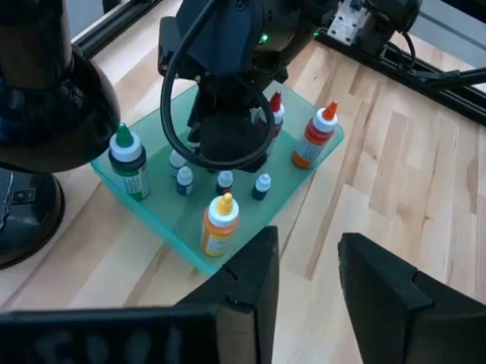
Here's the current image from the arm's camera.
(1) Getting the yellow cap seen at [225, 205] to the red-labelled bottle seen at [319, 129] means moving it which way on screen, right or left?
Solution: Right.
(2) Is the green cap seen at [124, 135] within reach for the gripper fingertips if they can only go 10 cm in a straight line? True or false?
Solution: False.
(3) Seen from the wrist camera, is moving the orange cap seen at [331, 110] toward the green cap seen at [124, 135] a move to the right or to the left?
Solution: Left.
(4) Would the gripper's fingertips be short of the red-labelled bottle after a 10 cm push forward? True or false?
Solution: True.
